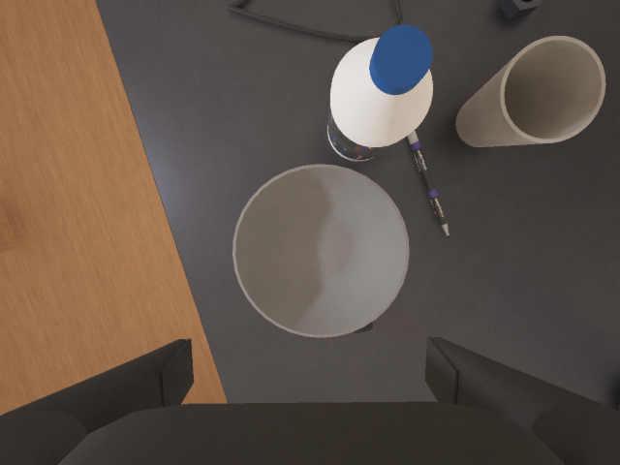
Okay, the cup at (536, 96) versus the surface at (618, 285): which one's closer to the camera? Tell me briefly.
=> Closer: the cup at (536, 96)
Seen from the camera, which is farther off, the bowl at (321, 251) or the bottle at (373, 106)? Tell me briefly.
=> Farther: the bowl
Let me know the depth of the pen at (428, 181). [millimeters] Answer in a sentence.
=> The camera is 329 millimeters from the pen at (428, 181).
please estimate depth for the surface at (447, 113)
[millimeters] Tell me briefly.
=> Looks like 328 millimeters.
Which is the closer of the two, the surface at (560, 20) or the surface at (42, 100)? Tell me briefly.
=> The surface at (560, 20).
